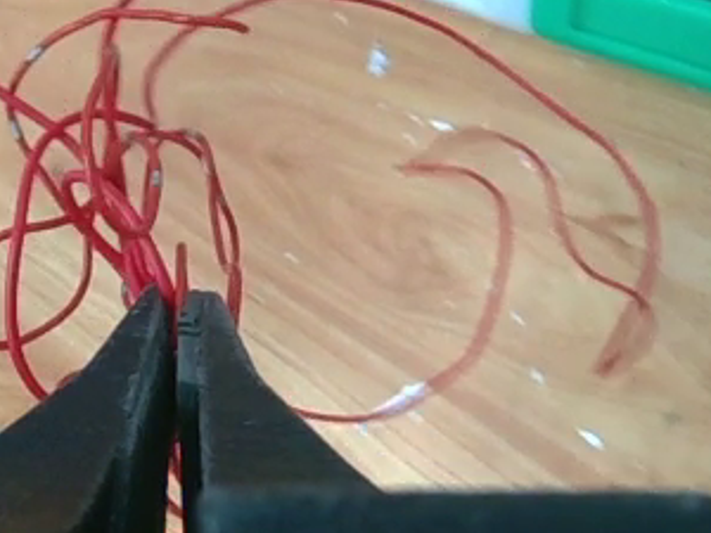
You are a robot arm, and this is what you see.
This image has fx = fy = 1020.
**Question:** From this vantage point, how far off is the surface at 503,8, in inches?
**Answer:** 13.9

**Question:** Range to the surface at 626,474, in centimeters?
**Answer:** 33.9

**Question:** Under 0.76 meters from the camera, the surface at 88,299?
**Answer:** Yes.

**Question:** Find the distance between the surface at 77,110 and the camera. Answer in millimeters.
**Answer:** 483

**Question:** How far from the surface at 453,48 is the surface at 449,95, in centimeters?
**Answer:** 2.0

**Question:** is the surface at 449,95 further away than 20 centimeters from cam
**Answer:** Yes.

